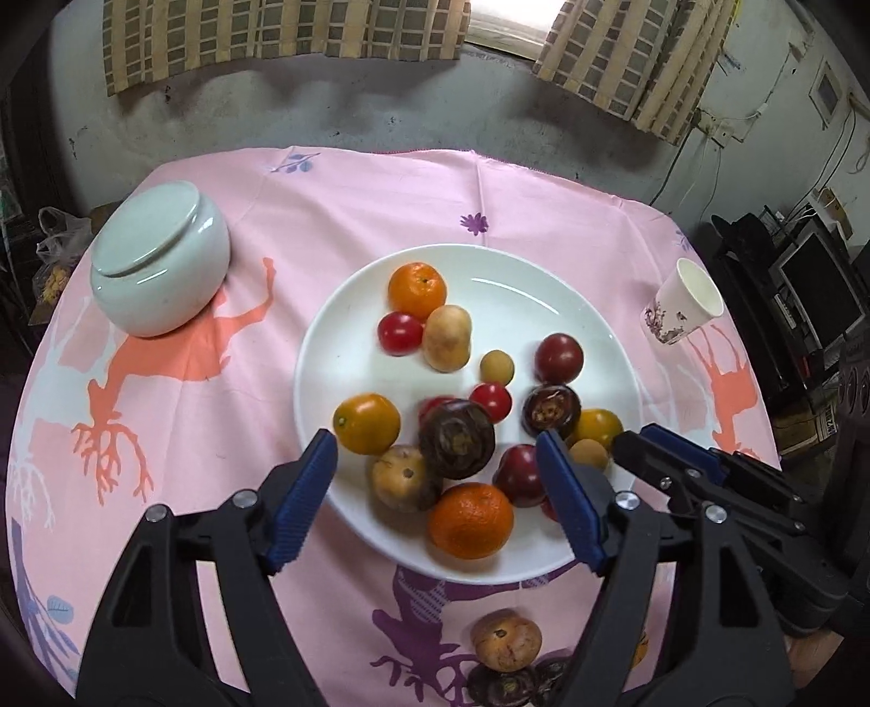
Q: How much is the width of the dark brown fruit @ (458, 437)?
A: 0.041 m
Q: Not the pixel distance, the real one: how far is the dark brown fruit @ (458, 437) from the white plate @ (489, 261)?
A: 0.174 m
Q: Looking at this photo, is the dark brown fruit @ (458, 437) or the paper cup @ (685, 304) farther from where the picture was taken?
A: The paper cup
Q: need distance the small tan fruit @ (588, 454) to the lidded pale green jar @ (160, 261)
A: 0.323 m
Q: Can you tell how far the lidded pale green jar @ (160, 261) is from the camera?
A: 0.173 m
